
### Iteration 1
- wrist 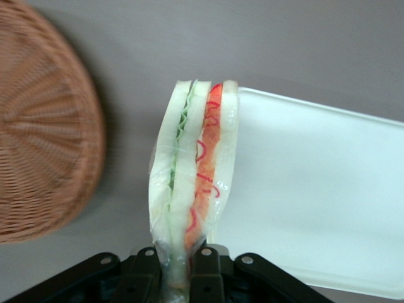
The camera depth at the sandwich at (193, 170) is 133 mm.

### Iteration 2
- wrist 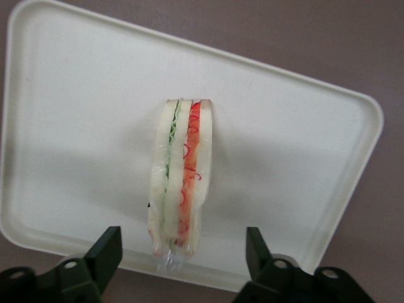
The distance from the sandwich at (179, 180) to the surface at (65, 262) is 98 mm.
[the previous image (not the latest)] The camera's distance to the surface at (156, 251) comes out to 118 mm.
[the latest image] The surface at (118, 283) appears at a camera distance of 311 mm.
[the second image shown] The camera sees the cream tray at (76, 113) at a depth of 252 mm.
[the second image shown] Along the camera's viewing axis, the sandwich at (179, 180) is 193 mm out.
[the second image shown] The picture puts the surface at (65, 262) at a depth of 110 mm.
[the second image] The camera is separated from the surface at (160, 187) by 195 mm.
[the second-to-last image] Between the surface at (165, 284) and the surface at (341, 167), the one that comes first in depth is the surface at (165, 284).
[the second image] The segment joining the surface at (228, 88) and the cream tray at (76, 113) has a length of 158 mm.
